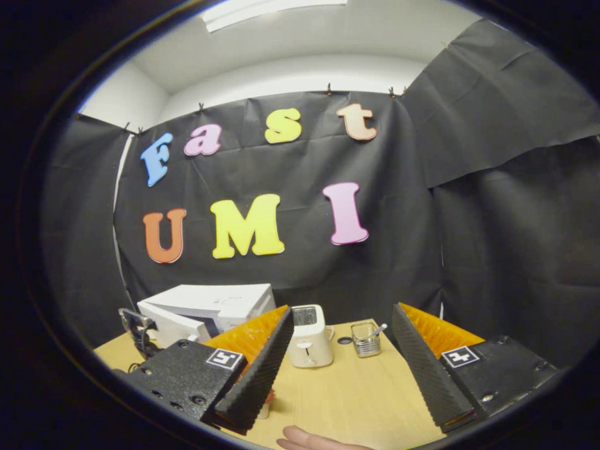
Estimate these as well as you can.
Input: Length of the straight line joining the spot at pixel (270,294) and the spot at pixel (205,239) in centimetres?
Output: 47.6
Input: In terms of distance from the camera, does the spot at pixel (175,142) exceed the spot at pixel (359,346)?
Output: Yep.
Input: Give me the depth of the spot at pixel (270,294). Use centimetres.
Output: 70.5
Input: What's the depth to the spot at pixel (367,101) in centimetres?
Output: 98.2
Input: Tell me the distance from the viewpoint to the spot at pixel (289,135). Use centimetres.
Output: 98.1
